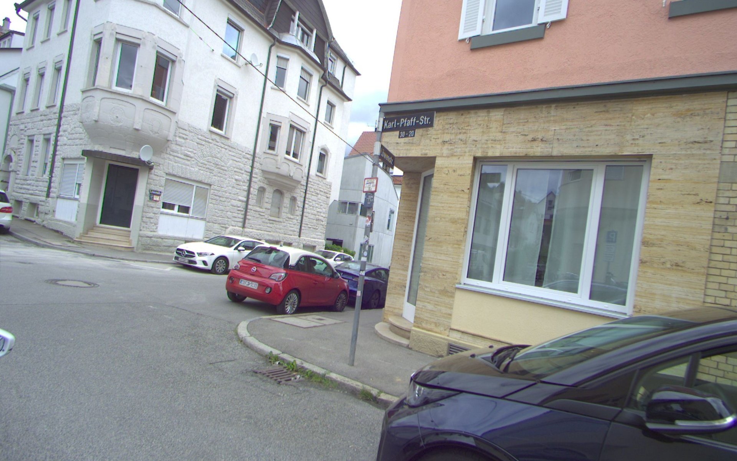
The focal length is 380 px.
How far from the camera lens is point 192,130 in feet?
52.9

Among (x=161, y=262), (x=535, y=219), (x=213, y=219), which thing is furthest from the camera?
(x=213, y=219)

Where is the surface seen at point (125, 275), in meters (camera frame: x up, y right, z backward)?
(-0.85, -6.25, -9.68)

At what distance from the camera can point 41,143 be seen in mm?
17161

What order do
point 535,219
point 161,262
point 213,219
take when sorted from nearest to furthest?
point 535,219 → point 161,262 → point 213,219

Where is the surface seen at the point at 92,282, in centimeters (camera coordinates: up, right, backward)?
(-83, -573, -783)

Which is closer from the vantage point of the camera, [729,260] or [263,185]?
[729,260]

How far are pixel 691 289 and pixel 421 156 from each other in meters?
4.02

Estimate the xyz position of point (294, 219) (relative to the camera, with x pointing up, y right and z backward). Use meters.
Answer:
(1.23, -4.54, -22.75)

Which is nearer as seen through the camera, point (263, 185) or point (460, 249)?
point (460, 249)

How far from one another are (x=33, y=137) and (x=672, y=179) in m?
24.2

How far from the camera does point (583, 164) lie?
210 inches

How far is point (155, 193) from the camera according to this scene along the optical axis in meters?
15.0

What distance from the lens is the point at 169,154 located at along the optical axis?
1530cm

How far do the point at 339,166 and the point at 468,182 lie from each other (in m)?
21.9

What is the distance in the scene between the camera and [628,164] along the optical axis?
5.03 m

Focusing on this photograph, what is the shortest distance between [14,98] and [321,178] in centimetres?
1663

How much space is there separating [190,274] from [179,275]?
2.55ft

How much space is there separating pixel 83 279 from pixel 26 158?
1566cm

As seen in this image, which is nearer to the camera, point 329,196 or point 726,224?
point 726,224

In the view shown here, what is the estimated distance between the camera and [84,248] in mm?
12783

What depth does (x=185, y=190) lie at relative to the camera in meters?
16.3

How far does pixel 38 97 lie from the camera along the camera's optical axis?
18.7 metres
